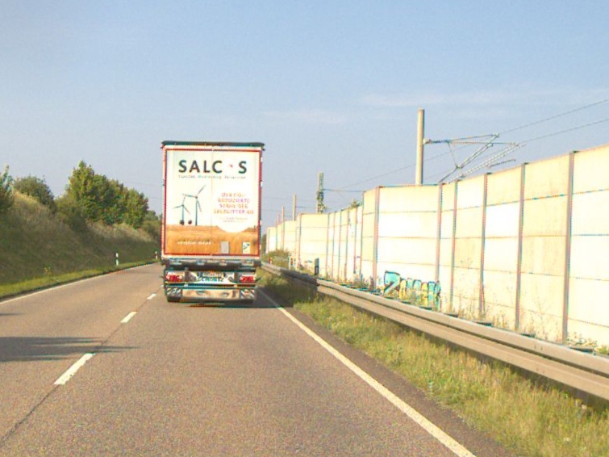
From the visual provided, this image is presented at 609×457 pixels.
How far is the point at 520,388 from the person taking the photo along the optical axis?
1363 centimetres

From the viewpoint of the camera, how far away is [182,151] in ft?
106

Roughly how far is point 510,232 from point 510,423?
2927cm

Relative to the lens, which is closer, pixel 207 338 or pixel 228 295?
pixel 207 338

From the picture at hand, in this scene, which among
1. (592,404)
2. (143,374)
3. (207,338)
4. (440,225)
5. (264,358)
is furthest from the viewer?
(440,225)

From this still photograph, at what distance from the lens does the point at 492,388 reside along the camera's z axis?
13.4 metres

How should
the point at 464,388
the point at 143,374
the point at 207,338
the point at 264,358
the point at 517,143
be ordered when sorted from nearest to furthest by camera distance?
the point at 464,388, the point at 143,374, the point at 264,358, the point at 207,338, the point at 517,143

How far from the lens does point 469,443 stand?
10.5m

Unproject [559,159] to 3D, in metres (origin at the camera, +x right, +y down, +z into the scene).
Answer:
(6.74, -1.73, 34.97)

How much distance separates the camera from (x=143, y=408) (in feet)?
40.7

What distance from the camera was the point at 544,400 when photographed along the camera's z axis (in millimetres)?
11194

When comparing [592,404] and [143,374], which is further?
[143,374]

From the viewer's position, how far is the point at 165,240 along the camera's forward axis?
3227 centimetres

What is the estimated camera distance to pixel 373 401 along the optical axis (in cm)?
1327

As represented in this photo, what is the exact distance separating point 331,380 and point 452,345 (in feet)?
10.7

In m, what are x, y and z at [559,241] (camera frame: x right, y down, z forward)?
(6.68, 0.32, 34.66)

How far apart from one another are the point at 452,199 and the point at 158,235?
64.5ft

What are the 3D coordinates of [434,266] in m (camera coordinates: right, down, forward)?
(5.13, 1.42, 52.09)

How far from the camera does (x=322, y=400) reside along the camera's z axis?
43.9 ft

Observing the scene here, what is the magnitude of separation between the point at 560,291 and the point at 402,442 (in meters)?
24.6

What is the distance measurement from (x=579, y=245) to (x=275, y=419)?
2239 centimetres

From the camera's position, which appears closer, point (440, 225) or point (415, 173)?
point (440, 225)

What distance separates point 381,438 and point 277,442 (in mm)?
949
